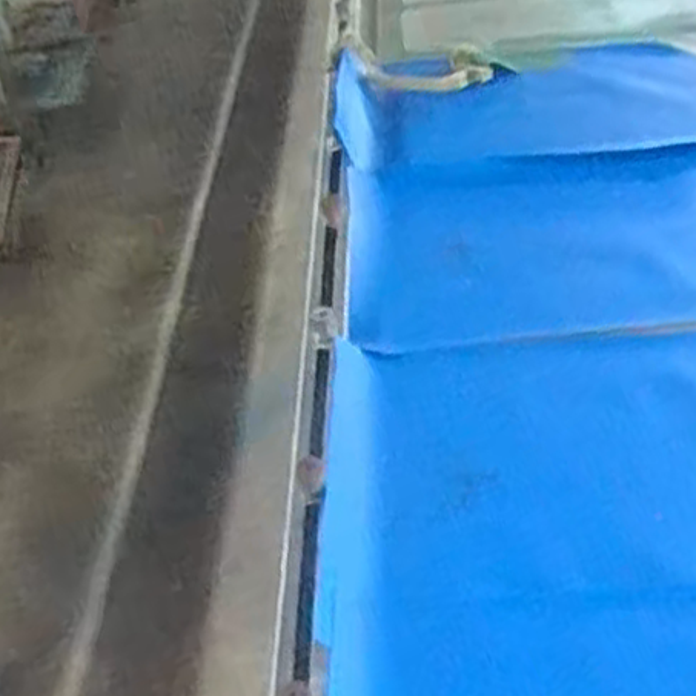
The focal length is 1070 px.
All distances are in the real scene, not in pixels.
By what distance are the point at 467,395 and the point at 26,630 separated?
1305 millimetres

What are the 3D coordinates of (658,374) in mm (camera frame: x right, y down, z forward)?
(319, 27, 1081)

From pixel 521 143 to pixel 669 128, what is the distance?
0.212 metres

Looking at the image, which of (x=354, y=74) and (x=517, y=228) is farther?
(x=354, y=74)

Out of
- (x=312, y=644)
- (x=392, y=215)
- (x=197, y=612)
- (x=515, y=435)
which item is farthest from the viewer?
(x=197, y=612)

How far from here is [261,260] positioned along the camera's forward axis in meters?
2.885

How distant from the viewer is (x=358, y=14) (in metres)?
2.186

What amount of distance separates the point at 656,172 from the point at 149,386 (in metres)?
1.401

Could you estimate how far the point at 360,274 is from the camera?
1.264m

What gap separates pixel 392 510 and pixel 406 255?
0.420 meters

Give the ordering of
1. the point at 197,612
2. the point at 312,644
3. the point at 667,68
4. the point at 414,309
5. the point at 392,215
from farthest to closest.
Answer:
the point at 197,612 > the point at 667,68 > the point at 392,215 > the point at 414,309 > the point at 312,644

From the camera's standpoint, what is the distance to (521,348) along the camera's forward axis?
1.175m

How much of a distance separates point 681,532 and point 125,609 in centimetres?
146.2

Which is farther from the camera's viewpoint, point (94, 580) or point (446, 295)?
point (94, 580)

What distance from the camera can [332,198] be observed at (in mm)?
1413

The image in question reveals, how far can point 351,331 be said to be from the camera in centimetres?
118.9

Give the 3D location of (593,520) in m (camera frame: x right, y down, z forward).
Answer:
(0.219, 0.154, 0.945)

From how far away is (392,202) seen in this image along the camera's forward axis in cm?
140.9

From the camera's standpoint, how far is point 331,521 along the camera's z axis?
0.959 metres

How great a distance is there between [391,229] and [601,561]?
58.2 centimetres

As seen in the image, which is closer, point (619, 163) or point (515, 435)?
point (515, 435)

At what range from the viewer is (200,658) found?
200.5 cm

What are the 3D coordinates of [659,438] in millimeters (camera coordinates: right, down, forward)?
(297, 86, 1004)
